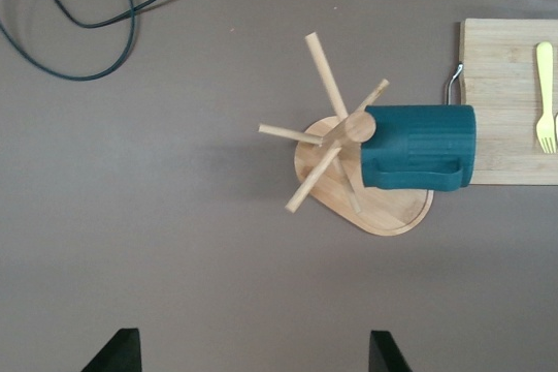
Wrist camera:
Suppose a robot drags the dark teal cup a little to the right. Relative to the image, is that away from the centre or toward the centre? Away from the centre
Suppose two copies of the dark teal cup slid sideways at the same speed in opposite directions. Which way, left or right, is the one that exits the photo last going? Left
